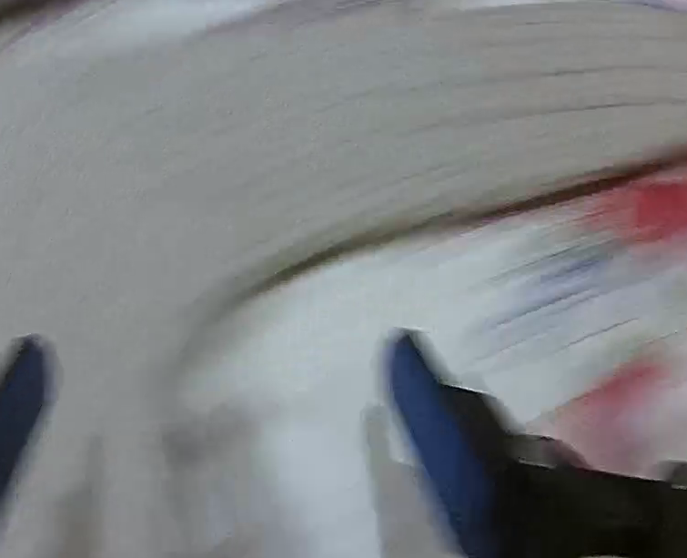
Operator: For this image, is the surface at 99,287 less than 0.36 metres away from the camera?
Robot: yes
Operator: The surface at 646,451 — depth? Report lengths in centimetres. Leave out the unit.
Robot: 17.5
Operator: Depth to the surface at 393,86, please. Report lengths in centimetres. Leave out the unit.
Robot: 25.4
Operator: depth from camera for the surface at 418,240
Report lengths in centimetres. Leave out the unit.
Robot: 21.5
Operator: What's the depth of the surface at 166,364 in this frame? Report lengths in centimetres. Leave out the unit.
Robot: 19.1
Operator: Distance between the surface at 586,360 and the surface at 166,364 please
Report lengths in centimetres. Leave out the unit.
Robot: 12.9
